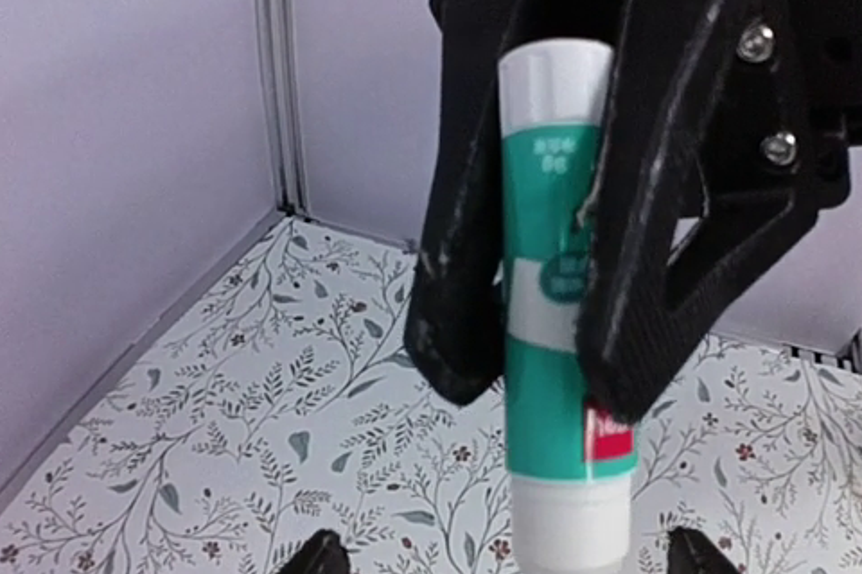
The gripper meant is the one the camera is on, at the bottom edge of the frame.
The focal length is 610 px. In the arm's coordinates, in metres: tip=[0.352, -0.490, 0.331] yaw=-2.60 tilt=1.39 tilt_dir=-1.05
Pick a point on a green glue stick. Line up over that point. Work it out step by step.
Green glue stick: pixel (570, 454)
Spot straight below the gripper: (508, 559)
Error right in the image ≈ 0.004 m
Error up in the image ≈ 0.001 m
Image right, in the arm's axes = (cos(yaw), sin(yaw)) = (cos(-2.60), sin(-2.60)) = (-0.857, -0.516)
Image up, in the arm's axes = (-sin(yaw), cos(yaw)) = (0.516, -0.857)
Move = error right × image right + error up × image up = 0.004 × (-0.857, -0.516) + 0.001 × (0.516, -0.857) = (-0.003, -0.003) m
New position = tip + move = (0.352, -0.490) + (-0.003, -0.003) = (0.349, -0.493) m
Distance to move = √((-0.003)² + (-0.003)²) = 0.004 m
Lined up to begin with (within 0.02 m)? 0.004 < 0.02, so yes
